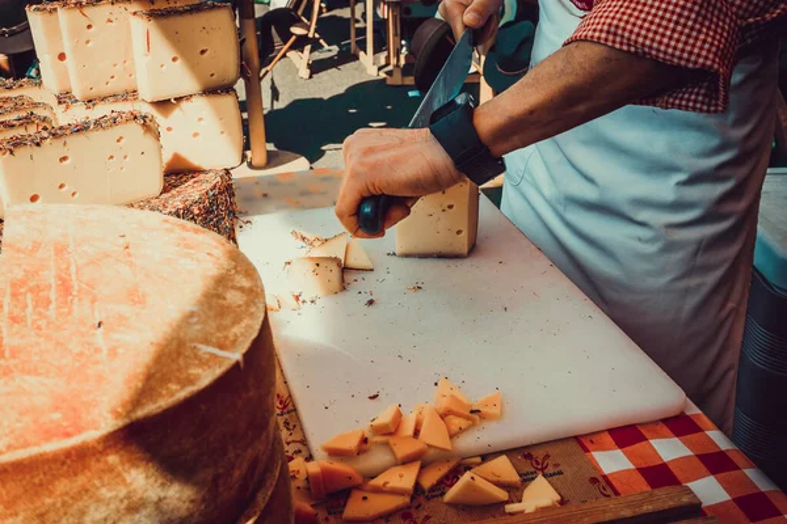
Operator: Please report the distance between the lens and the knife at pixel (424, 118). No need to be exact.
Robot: The camera sees the knife at pixel (424, 118) at a depth of 134 cm.
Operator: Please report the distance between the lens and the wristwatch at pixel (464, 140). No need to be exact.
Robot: The camera sees the wristwatch at pixel (464, 140) at a depth of 115 cm.
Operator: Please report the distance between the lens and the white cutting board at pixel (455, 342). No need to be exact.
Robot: The camera sees the white cutting board at pixel (455, 342) at a depth of 130 cm.
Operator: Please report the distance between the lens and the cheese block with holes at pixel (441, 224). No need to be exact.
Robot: The camera sees the cheese block with holes at pixel (441, 224) at a depth of 146 cm.
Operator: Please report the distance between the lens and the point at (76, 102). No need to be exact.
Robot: The camera sees the point at (76, 102) at a depth of 177 cm.
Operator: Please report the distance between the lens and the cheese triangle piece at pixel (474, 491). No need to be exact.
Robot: The camera sees the cheese triangle piece at pixel (474, 491) at a depth of 107 cm.
